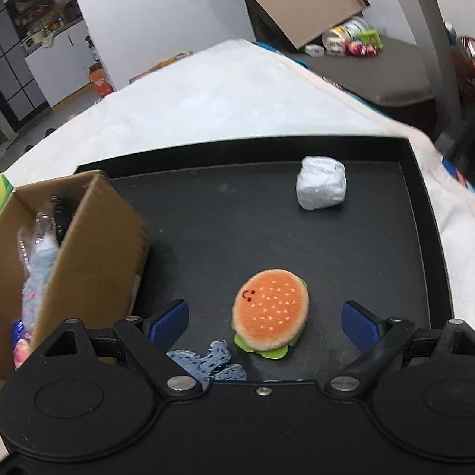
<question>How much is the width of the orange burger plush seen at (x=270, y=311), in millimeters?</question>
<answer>50 millimeters</answer>
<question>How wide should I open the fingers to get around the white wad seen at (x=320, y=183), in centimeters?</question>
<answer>4.5 centimeters</answer>
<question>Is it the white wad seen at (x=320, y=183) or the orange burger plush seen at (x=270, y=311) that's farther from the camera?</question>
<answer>the white wad</answer>
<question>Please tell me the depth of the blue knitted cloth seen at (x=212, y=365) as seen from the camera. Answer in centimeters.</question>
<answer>17.6 centimeters</answer>
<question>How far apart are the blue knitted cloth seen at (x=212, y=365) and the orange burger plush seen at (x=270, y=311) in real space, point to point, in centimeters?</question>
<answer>5.9 centimeters</answer>
